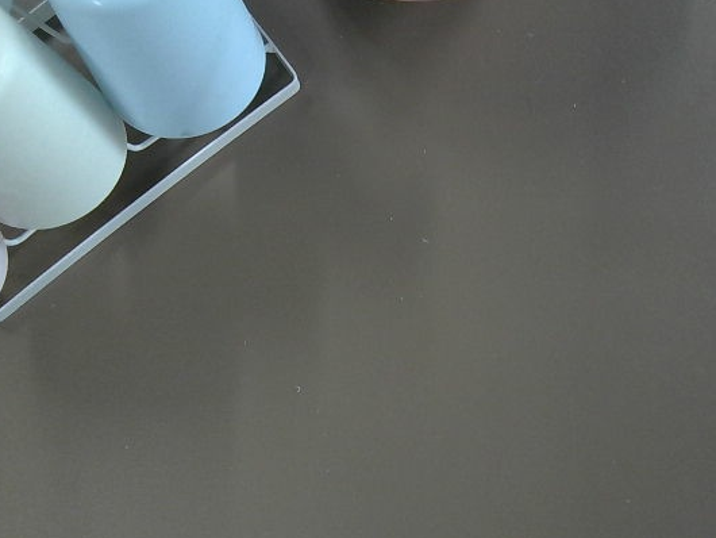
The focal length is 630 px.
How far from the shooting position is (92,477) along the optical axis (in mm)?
360

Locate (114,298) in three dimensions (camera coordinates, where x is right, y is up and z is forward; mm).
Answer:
(-140, -17, 365)

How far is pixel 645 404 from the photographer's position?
35.3cm

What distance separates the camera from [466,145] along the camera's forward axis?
363mm

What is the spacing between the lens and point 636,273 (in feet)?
1.171

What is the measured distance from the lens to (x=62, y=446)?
361 mm

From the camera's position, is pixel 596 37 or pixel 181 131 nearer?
pixel 181 131

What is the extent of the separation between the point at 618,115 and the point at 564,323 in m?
0.126

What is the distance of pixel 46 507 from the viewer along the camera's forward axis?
36.0cm

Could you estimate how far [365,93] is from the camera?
367mm

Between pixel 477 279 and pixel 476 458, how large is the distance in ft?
0.332

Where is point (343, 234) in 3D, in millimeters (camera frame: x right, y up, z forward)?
(-8, 20, 363)

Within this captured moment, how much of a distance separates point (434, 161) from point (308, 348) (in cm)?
13.0

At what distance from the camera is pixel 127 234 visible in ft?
1.203

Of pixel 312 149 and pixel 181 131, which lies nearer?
pixel 181 131

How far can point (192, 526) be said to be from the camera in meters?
0.357

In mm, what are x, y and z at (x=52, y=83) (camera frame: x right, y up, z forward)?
(-115, 70, 238)

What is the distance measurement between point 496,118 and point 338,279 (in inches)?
5.17

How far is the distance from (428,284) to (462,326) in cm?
3.1

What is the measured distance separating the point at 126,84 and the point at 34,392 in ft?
0.672
